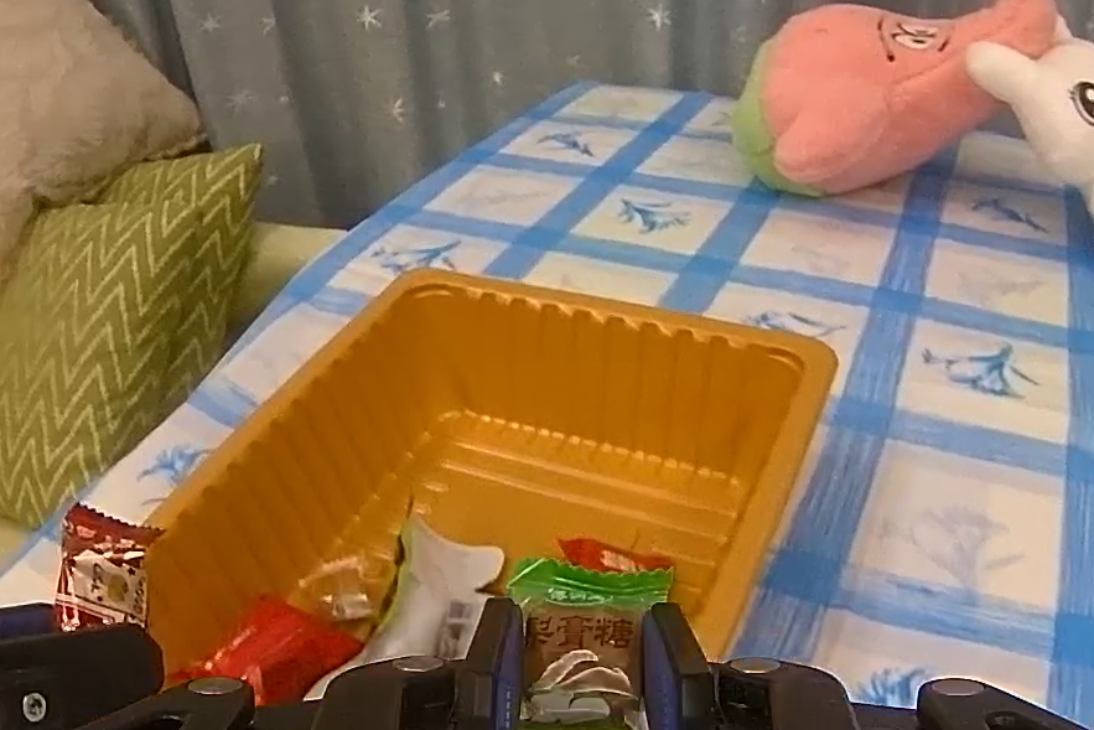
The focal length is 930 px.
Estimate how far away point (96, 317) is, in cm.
85.5
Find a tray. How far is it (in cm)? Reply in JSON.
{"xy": [524, 414], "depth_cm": 45.0}
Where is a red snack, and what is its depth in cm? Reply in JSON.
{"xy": [98, 588], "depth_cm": 17.2}
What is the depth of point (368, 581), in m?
0.368
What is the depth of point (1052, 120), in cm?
49.6
